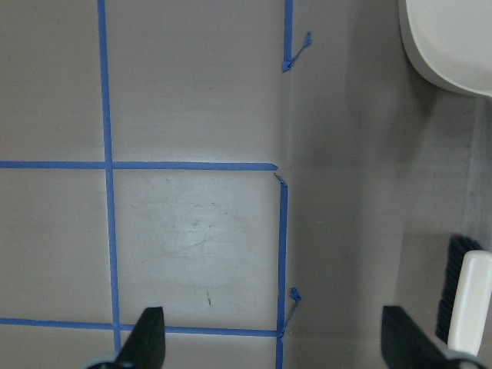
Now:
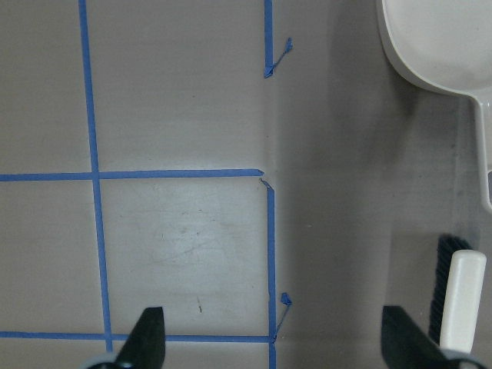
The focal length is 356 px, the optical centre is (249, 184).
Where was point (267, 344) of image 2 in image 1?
[274, 338]
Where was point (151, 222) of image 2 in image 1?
[163, 213]
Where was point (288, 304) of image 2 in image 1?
[297, 300]
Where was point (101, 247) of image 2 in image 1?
[112, 237]
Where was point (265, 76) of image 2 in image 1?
[283, 70]
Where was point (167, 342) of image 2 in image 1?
[175, 334]
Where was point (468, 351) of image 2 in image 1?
[475, 351]
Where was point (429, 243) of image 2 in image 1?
[440, 243]
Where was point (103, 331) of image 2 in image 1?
[111, 321]
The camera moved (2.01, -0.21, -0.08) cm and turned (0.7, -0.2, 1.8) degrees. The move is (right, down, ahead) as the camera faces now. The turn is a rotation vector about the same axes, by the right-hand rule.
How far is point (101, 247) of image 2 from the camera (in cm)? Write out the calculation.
Match in image 1: (112, 237)
Lens distortion: small
Without the rotation = (112, 237) rotated by (-0.7, 0.2, -1.8) degrees = (115, 246)
Parallax in x = 115 - 101 = 14 px
Pixels from centre = 115 - 249 = -134 px
Depth = (focal length * move right - pixels from centre * move ahead) / parallax = (356 * 2.01 - (-134) * (-0.08)) / 14 = (715.56 - 10.72) / 14 = 704.84 / 14 = 50.3 cm
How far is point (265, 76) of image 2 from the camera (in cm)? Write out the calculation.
Match in image 1: (283, 70)
Lens distortion: small
Without the rotation = (283, 70) rotated by (-0.7, 0.2, -1.8) degrees = (281, 74)
Parallax in x = 281 - 265 = 16 px
Pixels from centre = 281 - 249 = 32 px
Depth = (focal length * move right - pixels from centre * move ahead) / parallax = (356 * 2.01 - 32 * (-0.08)) / 16 = (715.56 - (-2.56)) / 16 = 718.12 / 16 = 44.9 cm
